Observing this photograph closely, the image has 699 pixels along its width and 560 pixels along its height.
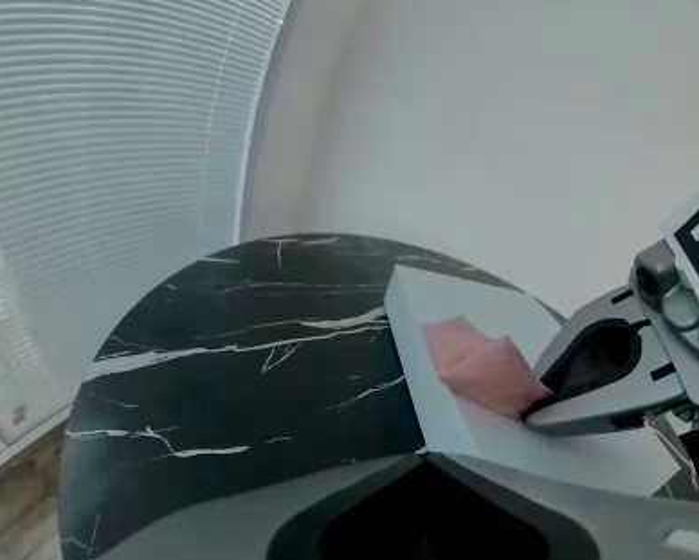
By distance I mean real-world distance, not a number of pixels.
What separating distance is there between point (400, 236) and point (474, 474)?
3.333 ft

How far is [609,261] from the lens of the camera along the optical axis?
603 mm

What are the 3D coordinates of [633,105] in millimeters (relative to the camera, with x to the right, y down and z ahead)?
(774, -570, 461)

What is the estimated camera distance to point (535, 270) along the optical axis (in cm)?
76.0

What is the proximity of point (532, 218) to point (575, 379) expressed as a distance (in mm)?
782

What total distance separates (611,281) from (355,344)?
2.885 feet

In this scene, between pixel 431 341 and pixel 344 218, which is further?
pixel 344 218

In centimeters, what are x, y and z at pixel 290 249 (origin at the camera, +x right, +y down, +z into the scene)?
(-9.4, -4.9, 45.0)

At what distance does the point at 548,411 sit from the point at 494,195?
839 millimetres

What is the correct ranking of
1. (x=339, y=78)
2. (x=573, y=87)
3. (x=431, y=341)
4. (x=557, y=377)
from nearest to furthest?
(x=557, y=377), (x=431, y=341), (x=573, y=87), (x=339, y=78)

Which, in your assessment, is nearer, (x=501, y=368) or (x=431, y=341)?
(x=501, y=368)

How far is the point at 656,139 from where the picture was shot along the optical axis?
43.8 cm

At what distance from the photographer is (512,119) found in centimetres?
70.5

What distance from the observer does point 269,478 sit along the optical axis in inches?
5.91

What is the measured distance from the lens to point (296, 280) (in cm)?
37.2

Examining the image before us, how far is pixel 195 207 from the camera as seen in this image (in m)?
0.940

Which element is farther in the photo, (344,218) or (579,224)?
(344,218)

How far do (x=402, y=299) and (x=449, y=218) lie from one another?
0.723m

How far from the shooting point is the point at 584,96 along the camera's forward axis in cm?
55.0

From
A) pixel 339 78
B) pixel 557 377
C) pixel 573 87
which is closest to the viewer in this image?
pixel 557 377

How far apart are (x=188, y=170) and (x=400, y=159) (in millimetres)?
721

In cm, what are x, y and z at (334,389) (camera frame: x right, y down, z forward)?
(-1.6, 9.3, 22.5)

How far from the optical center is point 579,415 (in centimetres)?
10.6
